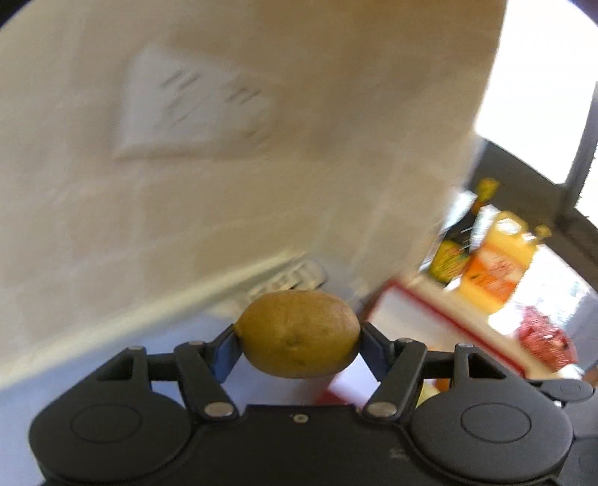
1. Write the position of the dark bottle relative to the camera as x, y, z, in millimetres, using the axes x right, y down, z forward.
(354, -64, 543)
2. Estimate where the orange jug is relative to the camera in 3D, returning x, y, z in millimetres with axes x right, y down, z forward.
(434, 26, 502)
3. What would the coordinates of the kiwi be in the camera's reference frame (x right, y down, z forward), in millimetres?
(0, 33, 120)
